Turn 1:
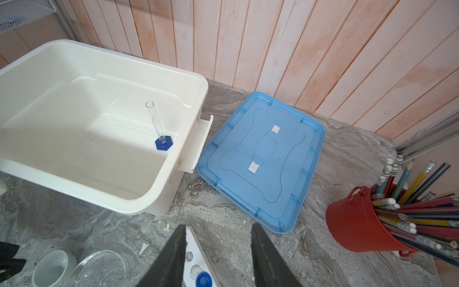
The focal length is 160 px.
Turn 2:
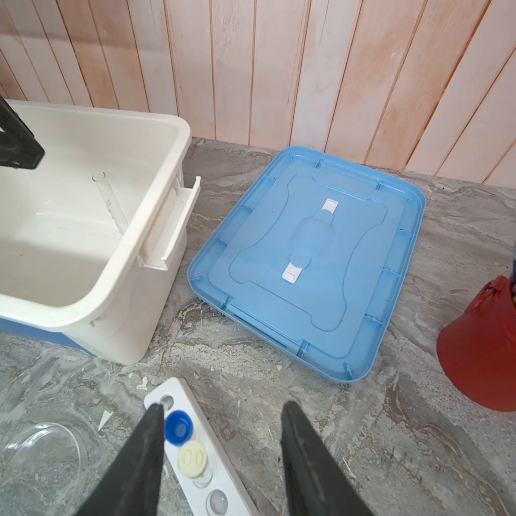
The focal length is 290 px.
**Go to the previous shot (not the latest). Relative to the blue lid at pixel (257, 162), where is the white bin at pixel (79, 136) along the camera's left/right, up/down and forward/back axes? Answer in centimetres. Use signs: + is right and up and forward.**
(-44.0, +5.9, -0.4)

